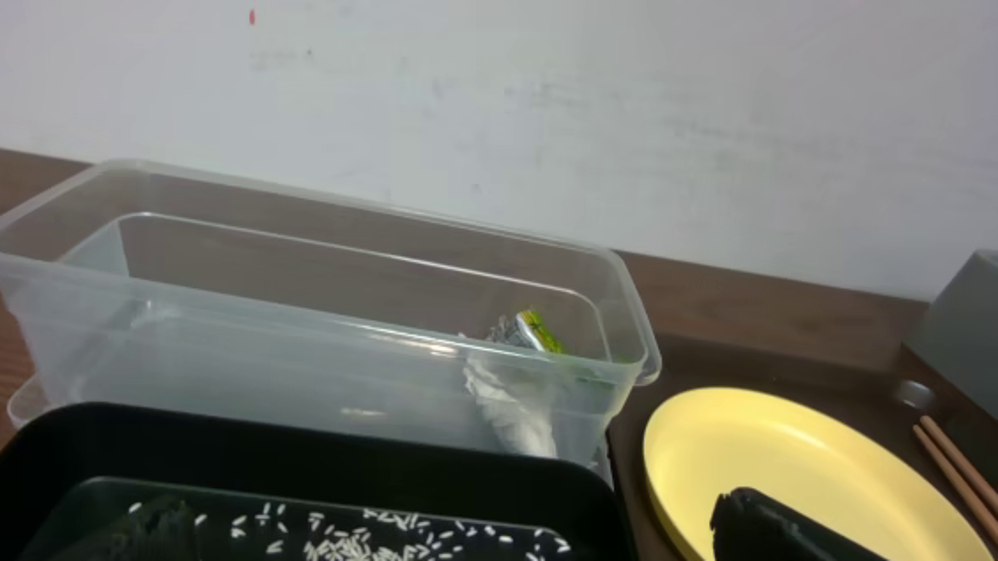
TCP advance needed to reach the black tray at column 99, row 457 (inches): 5.6
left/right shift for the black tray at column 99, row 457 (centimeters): left by 16.6
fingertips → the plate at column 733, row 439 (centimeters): 33.8
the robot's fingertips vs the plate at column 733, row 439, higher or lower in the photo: lower
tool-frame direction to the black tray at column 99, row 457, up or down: down
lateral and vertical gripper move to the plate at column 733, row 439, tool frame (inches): right by 7.3 / down by 6.4
